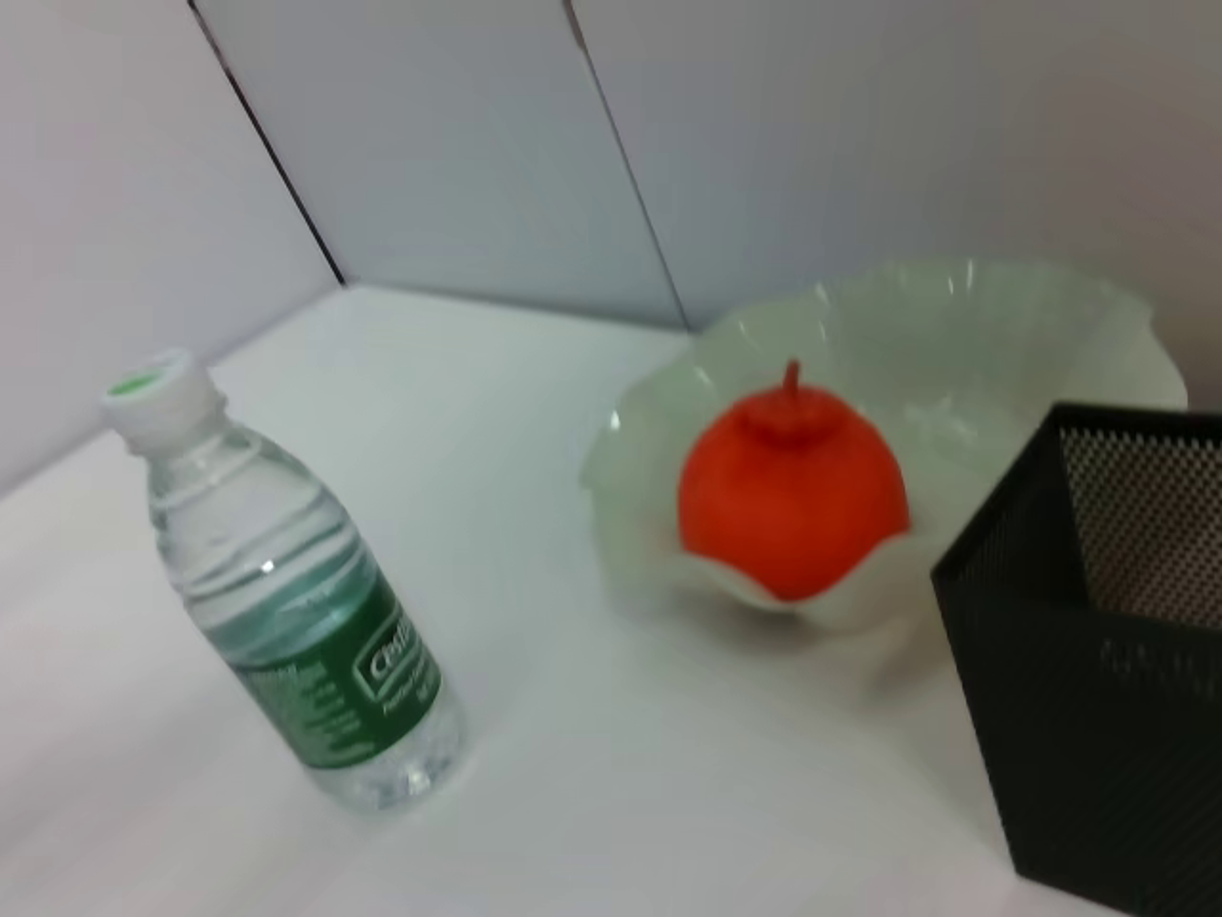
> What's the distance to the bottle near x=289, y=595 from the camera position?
Roughly 37.3 centimeters.
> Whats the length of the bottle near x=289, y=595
Roughly 17.9 centimeters.
